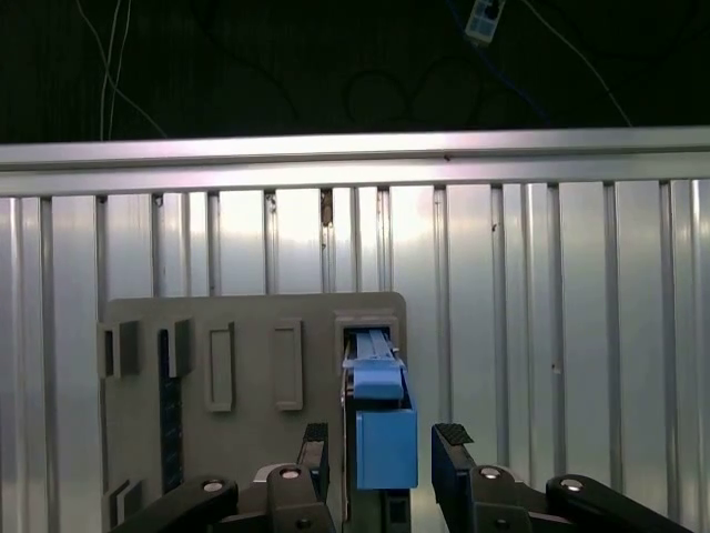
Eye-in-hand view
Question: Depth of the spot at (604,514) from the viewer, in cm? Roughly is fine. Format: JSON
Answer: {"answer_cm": 10}

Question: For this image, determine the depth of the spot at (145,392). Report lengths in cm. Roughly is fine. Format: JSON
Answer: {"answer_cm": 30}

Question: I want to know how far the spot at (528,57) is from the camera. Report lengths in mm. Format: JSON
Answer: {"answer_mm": 1125}

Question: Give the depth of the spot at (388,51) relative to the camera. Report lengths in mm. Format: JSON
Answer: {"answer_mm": 1126}

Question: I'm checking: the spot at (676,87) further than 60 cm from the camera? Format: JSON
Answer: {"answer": true}

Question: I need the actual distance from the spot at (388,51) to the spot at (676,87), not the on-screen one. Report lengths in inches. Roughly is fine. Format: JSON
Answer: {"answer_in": 30}

